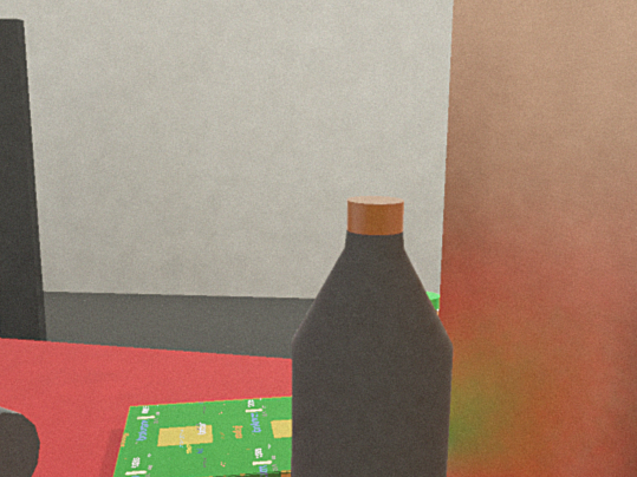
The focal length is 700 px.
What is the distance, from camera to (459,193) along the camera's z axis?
53.8 centimetres

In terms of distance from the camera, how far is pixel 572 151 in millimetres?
403

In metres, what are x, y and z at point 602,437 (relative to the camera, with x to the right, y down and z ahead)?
(0.159, 0.111, 0.388)

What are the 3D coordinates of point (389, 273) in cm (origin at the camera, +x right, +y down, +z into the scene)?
(3.6, 1.8, 35.5)

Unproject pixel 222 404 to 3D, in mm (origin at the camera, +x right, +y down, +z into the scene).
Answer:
(-107, 186, 792)

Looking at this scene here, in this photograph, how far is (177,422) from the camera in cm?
74.8

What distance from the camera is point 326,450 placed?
0.356 m

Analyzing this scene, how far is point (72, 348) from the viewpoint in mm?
1033

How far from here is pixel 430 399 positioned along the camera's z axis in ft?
1.159

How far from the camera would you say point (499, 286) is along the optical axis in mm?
487

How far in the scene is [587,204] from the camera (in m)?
0.392

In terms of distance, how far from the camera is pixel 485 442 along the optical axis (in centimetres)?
51.6
